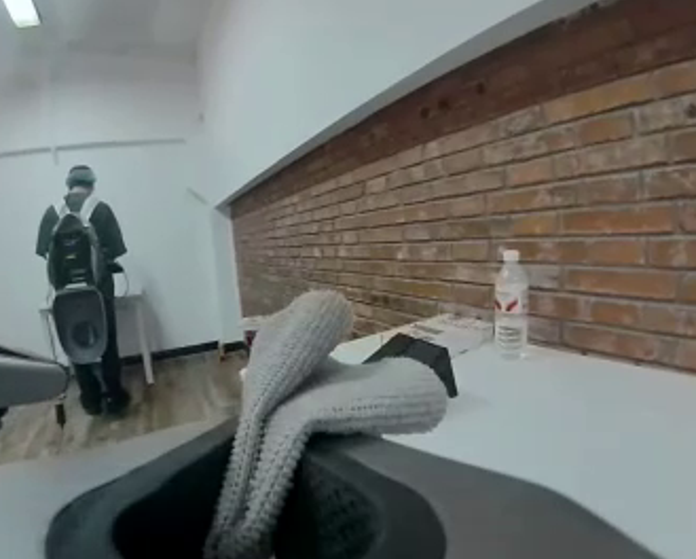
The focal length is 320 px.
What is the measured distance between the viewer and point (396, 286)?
3.758 feet

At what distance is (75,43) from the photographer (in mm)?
1820

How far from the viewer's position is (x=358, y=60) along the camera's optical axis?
87.7 centimetres

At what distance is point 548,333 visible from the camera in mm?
728

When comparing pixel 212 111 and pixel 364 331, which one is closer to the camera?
pixel 364 331

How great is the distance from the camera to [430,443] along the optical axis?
0.448 metres

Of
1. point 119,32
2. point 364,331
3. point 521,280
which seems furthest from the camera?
point 119,32

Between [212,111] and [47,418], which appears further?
[212,111]

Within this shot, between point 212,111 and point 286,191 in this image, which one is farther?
point 212,111

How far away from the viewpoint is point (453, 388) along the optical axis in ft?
1.854

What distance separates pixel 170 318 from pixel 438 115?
280.0 cm

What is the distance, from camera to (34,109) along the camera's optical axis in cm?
175.0

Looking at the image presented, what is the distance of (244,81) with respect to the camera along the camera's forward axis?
1659 millimetres

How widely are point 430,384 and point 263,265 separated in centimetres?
224.1

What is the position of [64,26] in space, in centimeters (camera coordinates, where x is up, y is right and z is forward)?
(227.3, -232.6, 157.5)

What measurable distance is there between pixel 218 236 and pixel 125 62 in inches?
78.95

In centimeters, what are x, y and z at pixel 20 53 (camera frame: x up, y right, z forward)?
(217.4, -292.6, 154.1)

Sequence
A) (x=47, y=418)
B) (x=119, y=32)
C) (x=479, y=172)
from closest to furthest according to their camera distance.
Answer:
(x=479, y=172), (x=47, y=418), (x=119, y=32)

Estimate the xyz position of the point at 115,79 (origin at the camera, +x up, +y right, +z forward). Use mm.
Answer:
(1927, -2091, 2143)

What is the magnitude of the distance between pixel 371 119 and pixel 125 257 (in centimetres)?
249.9

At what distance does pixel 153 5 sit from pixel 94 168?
1573 mm

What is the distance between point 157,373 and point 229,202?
1666mm

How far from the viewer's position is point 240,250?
8.897 ft
